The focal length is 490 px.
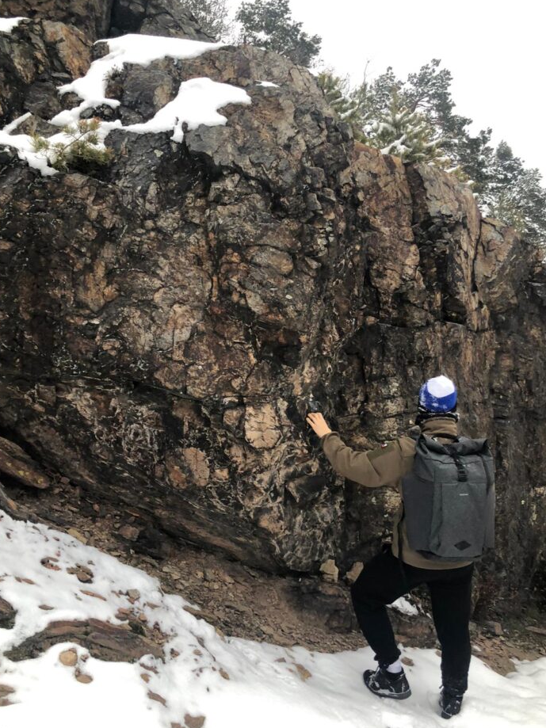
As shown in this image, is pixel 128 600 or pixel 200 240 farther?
pixel 200 240

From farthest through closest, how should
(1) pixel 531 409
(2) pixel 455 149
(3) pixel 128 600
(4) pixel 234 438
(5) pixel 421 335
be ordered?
(2) pixel 455 149
(1) pixel 531 409
(5) pixel 421 335
(4) pixel 234 438
(3) pixel 128 600

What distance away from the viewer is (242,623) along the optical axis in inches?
180

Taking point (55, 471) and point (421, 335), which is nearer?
point (55, 471)

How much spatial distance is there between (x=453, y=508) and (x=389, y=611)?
2586 millimetres

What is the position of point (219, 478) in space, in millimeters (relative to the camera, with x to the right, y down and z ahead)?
(-523, 1109, 4729)

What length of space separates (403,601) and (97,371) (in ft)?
14.1

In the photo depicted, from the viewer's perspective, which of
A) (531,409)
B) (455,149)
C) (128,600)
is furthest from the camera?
(455,149)

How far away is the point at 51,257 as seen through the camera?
185 inches

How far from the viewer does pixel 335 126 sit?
544 centimetres

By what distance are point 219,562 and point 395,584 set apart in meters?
1.98

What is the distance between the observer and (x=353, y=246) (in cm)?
560

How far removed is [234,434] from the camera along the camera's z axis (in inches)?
185

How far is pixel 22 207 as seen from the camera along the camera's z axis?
4661 millimetres

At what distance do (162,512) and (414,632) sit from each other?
312 centimetres

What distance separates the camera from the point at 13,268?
470 cm

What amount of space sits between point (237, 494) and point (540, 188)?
15549mm

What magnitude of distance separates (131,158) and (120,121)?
1.88ft

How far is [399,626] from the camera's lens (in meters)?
5.38

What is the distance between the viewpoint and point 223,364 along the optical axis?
469 cm

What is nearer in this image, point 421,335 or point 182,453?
point 182,453

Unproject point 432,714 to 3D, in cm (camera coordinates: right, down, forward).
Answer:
(131, 288, 394)

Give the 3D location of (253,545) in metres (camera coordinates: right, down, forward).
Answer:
(-0.19, 1.84, 4.92)
